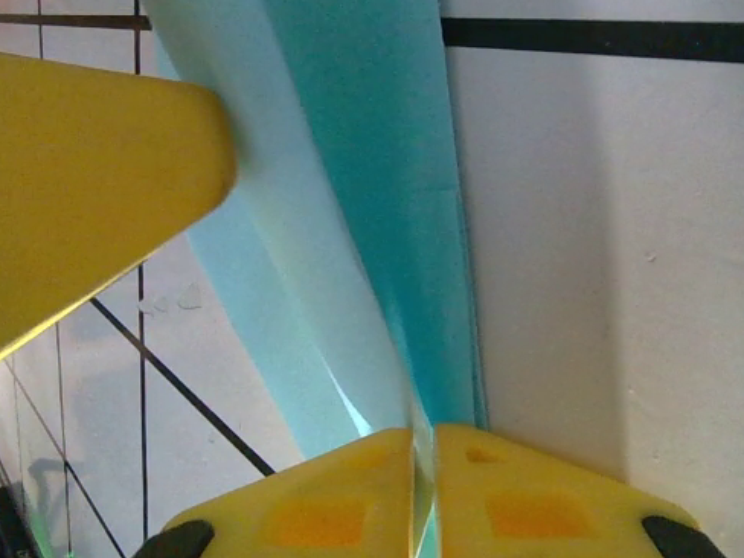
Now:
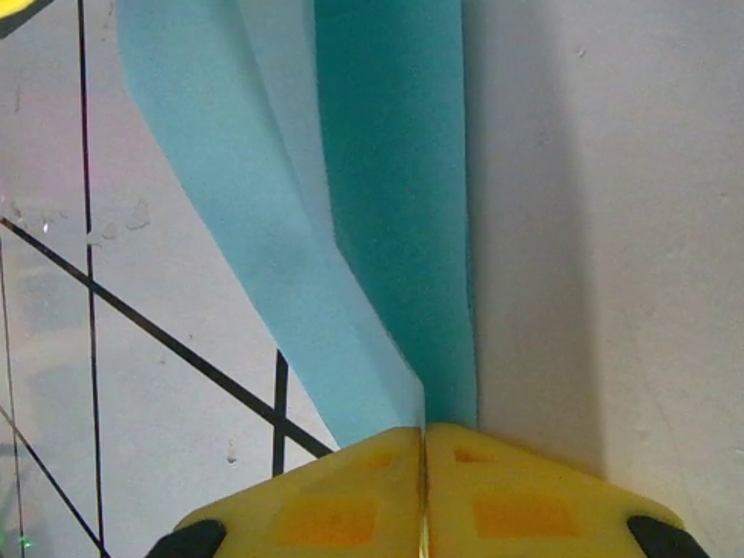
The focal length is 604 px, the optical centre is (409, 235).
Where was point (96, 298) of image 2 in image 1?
[147, 362]
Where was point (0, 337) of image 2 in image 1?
[54, 371]
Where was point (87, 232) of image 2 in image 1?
[140, 299]
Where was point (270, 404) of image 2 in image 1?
hidden
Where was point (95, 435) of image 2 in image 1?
[143, 483]
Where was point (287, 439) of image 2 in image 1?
hidden
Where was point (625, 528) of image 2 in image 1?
on the gripper
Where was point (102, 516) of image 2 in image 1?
hidden
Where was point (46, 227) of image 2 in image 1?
hidden
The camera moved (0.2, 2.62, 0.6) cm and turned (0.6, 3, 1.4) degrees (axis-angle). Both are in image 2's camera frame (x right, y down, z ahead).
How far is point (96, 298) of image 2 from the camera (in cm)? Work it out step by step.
In image 1: (147, 362)
Lens distortion: small
Without the rotation = (147, 362) rotated by (-0.6, -3, -1.4) degrees = (111, 379)
Parallax in y = 379 − 298 = 81 px
Pixels from centre = 379 − 235 = 144 px
Depth = (focal length × move down − pixels from centre × move ahead) ÷ parallax = (604 × 2.62 − 144 × 0.6) ÷ 81 = (1582.48 − 86.4) ÷ 81 = 1496.08 ÷ 81 = 18.5 cm
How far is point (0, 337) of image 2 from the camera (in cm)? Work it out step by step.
In image 1: (54, 371)
Lens distortion: small
Without the rotation = (54, 371) rotated by (-0.6, -3, -1.4) degrees = (13, 392)
Parallax in y = 392 − 337 = 55 px
Pixels from centre = 392 − 235 = 157 px
Depth = (focal length × move down − pixels from centre × move ahead) ÷ parallax = (604 × 2.62 − 157 × 0.6) ÷ 55 = (1582.48 − 94.2) ÷ 55 = 1488.28 ÷ 55 = 27.1 cm
